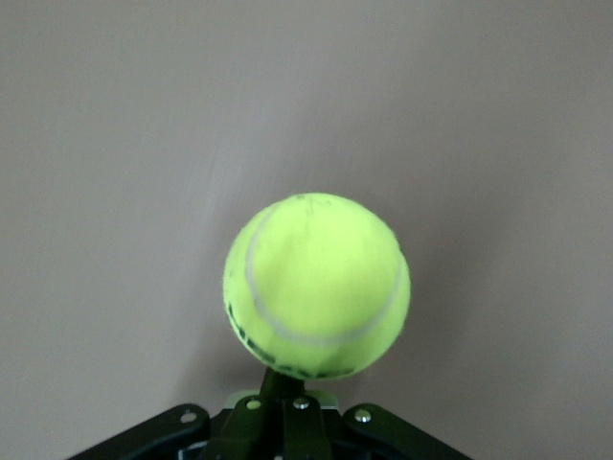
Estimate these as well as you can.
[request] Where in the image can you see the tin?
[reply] Tin not visible
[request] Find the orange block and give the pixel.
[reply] Not visible
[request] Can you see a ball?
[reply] Yep
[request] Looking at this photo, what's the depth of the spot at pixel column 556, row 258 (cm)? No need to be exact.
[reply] 16 cm
